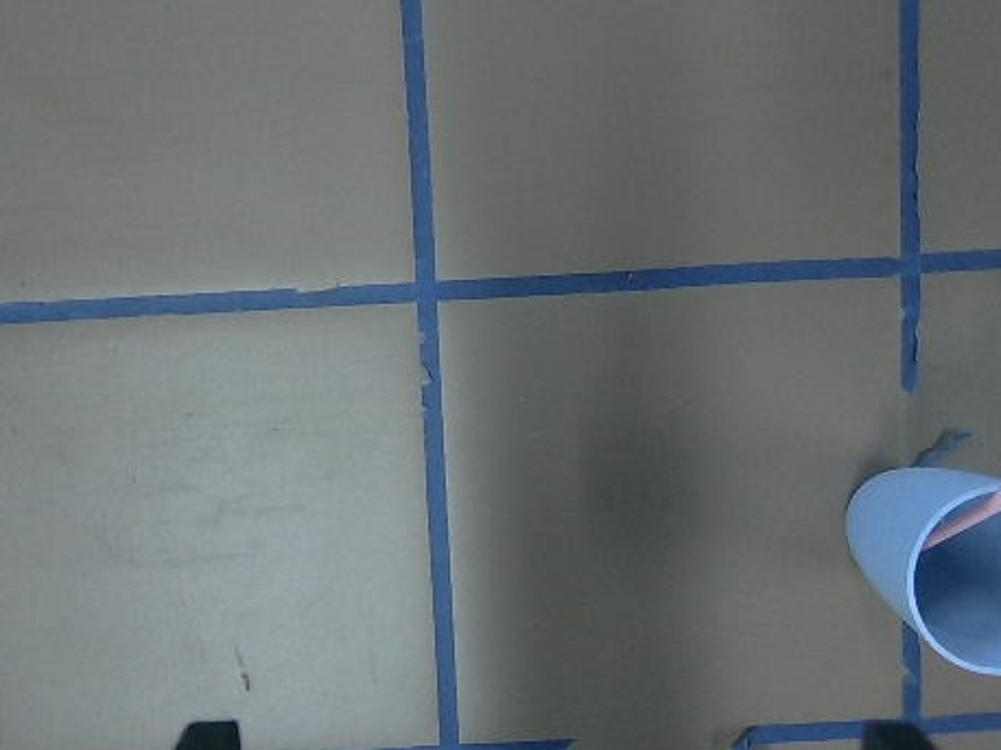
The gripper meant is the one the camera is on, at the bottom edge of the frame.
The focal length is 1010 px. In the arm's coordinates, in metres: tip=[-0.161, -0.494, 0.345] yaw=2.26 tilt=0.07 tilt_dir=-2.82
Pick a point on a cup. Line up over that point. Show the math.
Cup: at (984, 576)
Going straight down, the gripper lands at: (478, 460)
Error right in the picture ≈ 0.237 m
Error up in the picture ≈ -0.055 m
Picture right, in the arm's axes = (cos(yaw), sin(yaw)) = (cos(2.26), sin(2.26)) = (-0.636, 0.772)
Picture up, in the arm's axes = (-sin(yaw), cos(yaw)) = (-0.772, -0.636)
Move = error right * picture right + error up * picture up = 0.237 * (-0.636, 0.772) + (-0.055) * (-0.772, -0.636) = (-0.108, 0.218) m
New position = tip + move = (-0.161, -0.494) + (-0.108, 0.218) = (-0.269, -0.276) m
Distance to move = sqrt((-0.108)^2 + 0.218^2) = 0.243 m
Lined up before the move (within 0.02 m)? 0.243 >= 0.02, so no
